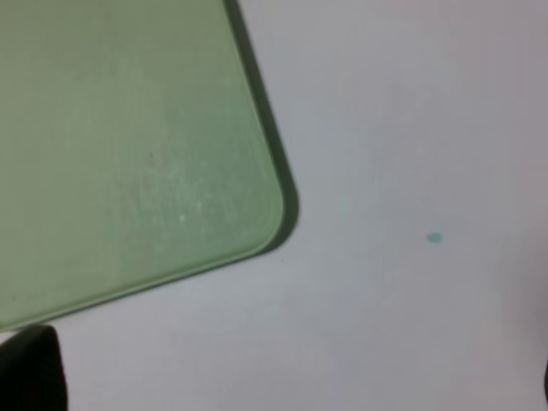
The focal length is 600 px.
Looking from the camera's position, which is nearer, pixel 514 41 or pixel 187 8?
pixel 514 41

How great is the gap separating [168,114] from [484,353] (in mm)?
257

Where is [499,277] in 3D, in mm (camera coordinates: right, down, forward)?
(134, 43, 361)

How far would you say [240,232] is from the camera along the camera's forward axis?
0.404 m

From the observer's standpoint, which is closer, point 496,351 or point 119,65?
point 496,351

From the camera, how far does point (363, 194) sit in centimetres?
38.3

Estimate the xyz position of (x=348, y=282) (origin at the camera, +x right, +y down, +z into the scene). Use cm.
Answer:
(4.8, 4.9, 38.6)

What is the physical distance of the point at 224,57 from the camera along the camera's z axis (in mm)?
407

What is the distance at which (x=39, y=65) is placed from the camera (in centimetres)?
44.6

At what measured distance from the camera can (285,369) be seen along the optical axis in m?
0.397

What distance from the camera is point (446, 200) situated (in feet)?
1.211

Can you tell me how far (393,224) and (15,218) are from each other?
278 millimetres

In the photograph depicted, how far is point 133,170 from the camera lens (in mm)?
426

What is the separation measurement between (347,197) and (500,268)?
10.1 cm

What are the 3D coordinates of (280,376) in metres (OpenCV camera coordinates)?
(0.005, 0.113, 0.398)

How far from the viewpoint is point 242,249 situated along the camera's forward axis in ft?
1.323

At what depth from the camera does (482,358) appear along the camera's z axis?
1.193 feet

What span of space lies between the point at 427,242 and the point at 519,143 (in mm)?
79

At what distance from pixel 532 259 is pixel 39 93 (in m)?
0.356

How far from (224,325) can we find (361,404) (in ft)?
0.339
